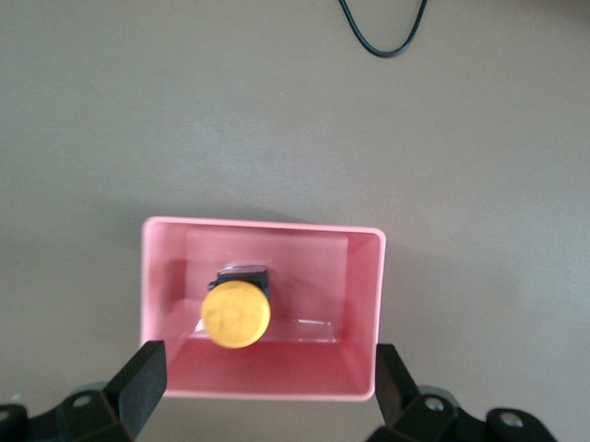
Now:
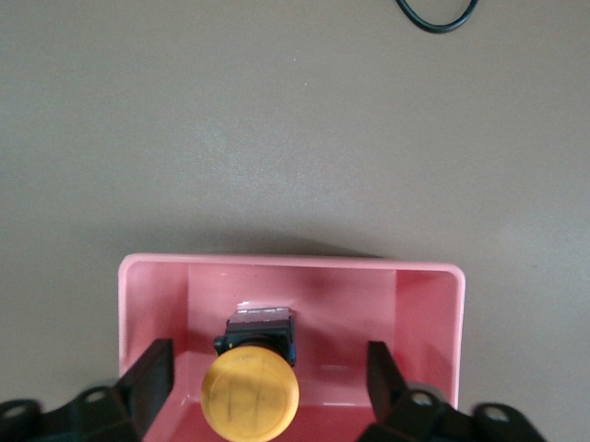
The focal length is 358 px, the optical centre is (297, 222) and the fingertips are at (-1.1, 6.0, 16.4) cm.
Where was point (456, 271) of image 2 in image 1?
[380, 233]
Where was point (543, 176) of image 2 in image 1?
[461, 170]
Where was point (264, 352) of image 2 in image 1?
[246, 284]
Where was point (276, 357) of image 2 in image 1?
[254, 287]
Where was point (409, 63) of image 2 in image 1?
[362, 80]
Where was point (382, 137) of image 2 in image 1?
[339, 137]
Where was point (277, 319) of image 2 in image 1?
[255, 272]
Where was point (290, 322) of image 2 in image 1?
[266, 274]
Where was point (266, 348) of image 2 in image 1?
[248, 284]
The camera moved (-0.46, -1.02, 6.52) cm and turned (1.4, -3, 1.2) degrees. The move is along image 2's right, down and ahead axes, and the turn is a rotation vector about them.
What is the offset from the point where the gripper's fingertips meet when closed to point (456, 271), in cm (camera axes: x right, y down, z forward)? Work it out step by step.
Same point in image 1: (380, 233)
Lens distortion: small
Without the rotation = (380, 233) rotated by (-1.4, 3, -1.2) degrees = (400, 240)
Disparity in x = 400 - 456 = -56 px
Pixels from centre = 400 - 297 = 103 px
Depth = (focal length * move right - pixels from centre * move ahead) / disparity = (358 * (-0.46) - 103 * 6.52) / (-56) = (-164.68 - 671.56) / (-56) = -836.24 / (-56) = 14.9 cm
Right of the camera = (x - centre x) * depth / focal length = (456 - 297) * 14.9 / 358 = 6.6 cm
Down from the camera = (y - centre y) * depth / focal length = (271 - 222) * 14.9 / 358 = 2.0 cm
From the fingertips = (right, down, depth) - fingertips = (6.6, 2.0, 14.9) - (-1.1, 6.0, 16.4) = (7.7, -4.0, -1.5) cm
Is that point where the fingertips would close? no
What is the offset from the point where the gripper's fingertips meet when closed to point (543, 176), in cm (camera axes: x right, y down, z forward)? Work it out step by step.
Same point in image 1: (461, 170)
Lens distortion: small
Without the rotation = (461, 170) rotated by (-1.4, 3, -1.2) degrees = (483, 174)
Disparity in x = 483 - 543 = -60 px
Pixels from centre = 483 - 297 = 186 px
Depth = (focal length * move right - pixels from centre * move ahead) / disparity = (358 * (-0.46) - 186 * 6.52) / (-60) = (-164.68 - 1212.72) / (-60) = -1377.4 / (-60) = 23.0 cm
Right of the camera ≈ 16.0 cm
Down from the camera ≈ -3.0 cm
From the fingertips = (right, down, depth) - fingertips = (16.0, -3.0, 23.0) - (-1.1, 6.0, 16.4) = (17.1, -9.0, 6.6) cm
Is that point where the fingertips would close? no
